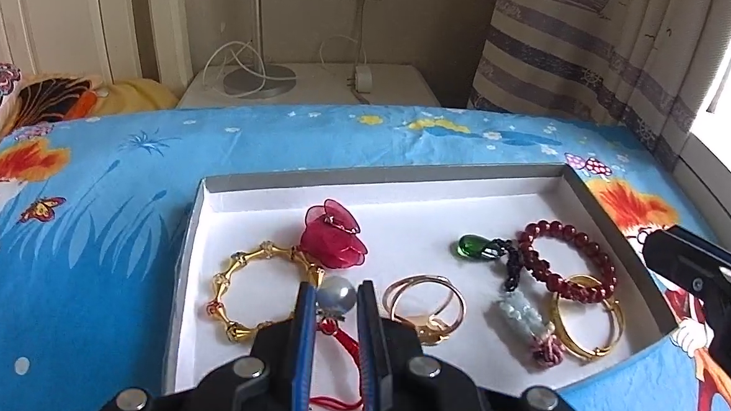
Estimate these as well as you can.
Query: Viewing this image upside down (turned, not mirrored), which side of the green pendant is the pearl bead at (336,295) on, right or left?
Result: right
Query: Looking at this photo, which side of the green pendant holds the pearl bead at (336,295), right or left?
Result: left
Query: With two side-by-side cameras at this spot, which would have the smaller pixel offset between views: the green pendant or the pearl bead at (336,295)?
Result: the green pendant
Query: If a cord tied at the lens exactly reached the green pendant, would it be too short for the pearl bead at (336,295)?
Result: no
